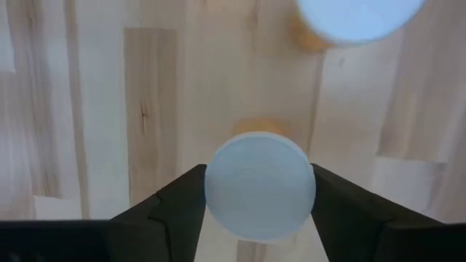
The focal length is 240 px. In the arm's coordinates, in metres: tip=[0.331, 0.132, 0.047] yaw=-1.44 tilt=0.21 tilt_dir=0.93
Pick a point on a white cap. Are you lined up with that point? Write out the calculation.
White cap: at (259, 172)
Where the gripper would land: (256, 172)
Gap right in the picture ≈ 0.002 m
Gap up in the picture ≈ 0.006 m
Picture right, in the arm's axes = (cos(yaw), sin(yaw)) = (cos(-1.44), sin(-1.44)) = (0.130, -0.991)
Picture up, in the arm's axes = (-sin(yaw), cos(yaw)) = (0.991, 0.130)
Move = gap right × picture right + gap up × picture up = 0.002 × (0.130, -0.991) + 0.006 × (0.991, 0.130) = (0.006, -0.001) m
Goal = tip + move = (0.331, 0.132) + (0.006, -0.001) = (0.337, 0.131) m
Distance to move = √(0.006² + (-0.001)²) = 0.006 m
Lined up (within 0.02 m)? 0.006 < 0.02, so yes
